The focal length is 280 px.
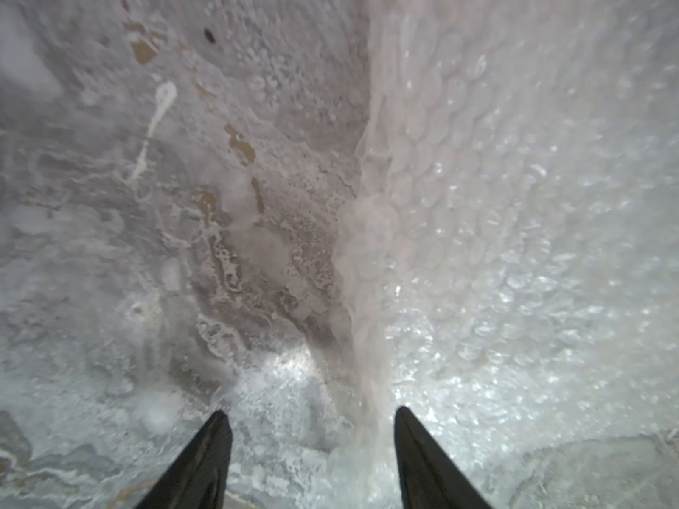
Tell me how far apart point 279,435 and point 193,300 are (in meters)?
0.065

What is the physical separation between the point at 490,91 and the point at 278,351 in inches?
4.53

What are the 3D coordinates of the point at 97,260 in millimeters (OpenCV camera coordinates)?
(-75, 2, 81)

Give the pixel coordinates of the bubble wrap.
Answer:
(528, 220)

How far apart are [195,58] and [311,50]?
34mm

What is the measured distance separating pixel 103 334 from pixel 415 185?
117mm

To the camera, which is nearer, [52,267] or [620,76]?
[52,267]

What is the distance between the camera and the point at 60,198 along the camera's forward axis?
0.075 m

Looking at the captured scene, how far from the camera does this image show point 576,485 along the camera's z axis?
183 mm

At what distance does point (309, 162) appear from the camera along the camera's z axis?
94mm

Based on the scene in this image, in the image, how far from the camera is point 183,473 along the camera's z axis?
0.061 m

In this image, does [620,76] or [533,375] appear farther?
[533,375]

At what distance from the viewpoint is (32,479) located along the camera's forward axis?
0.089 meters

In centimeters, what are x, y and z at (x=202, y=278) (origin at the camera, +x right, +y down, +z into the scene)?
(-4.7, 0.8, 9.2)

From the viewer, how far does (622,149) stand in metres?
0.127

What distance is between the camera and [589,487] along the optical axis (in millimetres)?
188

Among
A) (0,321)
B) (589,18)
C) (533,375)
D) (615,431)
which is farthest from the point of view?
(615,431)

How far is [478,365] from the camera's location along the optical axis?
0.438 ft
